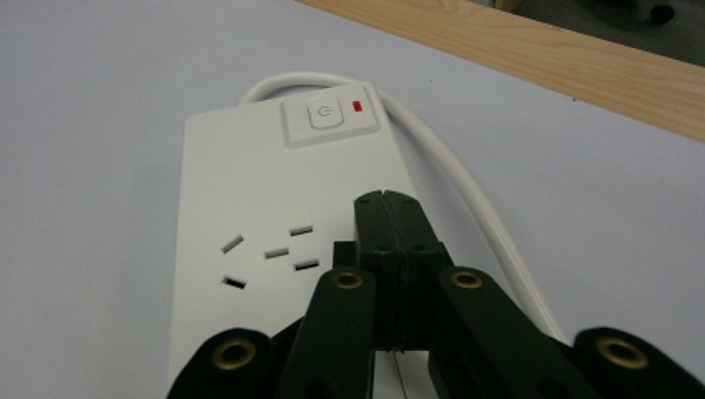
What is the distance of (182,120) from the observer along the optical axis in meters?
0.196

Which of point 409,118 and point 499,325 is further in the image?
point 409,118

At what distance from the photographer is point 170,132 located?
191 mm

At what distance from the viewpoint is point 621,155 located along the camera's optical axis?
0.545ft

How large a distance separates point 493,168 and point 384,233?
10.3 cm

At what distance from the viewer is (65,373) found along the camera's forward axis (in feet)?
0.414

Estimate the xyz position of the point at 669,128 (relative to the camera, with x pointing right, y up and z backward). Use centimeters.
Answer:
(17.7, 3.9, -20.0)

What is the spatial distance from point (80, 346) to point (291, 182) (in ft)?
0.320

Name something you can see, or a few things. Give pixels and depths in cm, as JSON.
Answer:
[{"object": "switch", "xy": [328, 117], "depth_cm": 15.0}, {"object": "power strip", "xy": [275, 225], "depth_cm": 12.5}]

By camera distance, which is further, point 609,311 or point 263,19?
point 263,19

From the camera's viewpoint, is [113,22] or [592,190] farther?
[113,22]

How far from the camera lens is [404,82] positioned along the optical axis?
0.666 ft

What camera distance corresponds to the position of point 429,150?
0.160 metres

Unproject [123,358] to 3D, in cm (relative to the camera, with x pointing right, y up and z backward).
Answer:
(-8.1, -5.7, -12.8)

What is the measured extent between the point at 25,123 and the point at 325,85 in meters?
0.170

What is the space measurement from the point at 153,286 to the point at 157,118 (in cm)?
10.0

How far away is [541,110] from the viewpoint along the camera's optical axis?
185mm

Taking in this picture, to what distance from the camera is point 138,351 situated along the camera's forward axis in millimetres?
129
